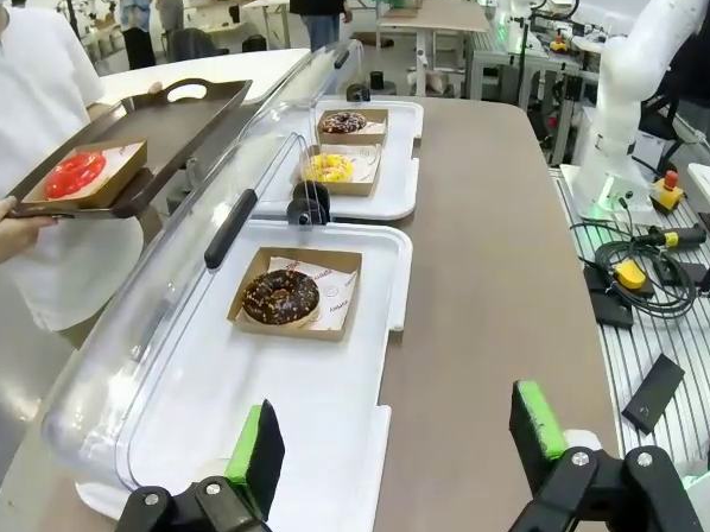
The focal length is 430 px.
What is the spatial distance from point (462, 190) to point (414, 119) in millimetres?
255

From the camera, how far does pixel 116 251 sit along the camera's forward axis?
2.395 ft

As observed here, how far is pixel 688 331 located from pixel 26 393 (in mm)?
2198

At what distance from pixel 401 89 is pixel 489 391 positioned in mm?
2878

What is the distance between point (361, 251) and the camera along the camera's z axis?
589mm

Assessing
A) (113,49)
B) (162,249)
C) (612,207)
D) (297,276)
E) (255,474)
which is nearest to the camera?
(255,474)

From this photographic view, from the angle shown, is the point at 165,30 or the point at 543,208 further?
the point at 165,30

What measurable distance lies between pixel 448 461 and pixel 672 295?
64.4 centimetres

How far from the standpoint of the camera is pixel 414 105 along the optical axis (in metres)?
0.932

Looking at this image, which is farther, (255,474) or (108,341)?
(108,341)

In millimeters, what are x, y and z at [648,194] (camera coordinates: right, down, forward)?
(715, -179, 868)

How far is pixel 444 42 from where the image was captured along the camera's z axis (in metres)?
4.219

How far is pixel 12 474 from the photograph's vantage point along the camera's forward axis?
1.158ft

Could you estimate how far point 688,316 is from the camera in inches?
25.84

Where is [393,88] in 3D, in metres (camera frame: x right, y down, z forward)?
(0.235, -1.083, 2.469)

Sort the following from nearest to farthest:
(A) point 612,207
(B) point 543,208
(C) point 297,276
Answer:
1. (C) point 297,276
2. (B) point 543,208
3. (A) point 612,207

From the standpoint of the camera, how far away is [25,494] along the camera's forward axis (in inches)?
13.25

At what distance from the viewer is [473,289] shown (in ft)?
1.794

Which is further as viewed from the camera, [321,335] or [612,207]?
[612,207]

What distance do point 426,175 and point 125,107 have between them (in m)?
0.570

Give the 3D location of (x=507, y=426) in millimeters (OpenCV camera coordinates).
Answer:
(157, 165, 403)

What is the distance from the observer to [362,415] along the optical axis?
41.9 cm

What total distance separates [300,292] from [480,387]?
0.235m
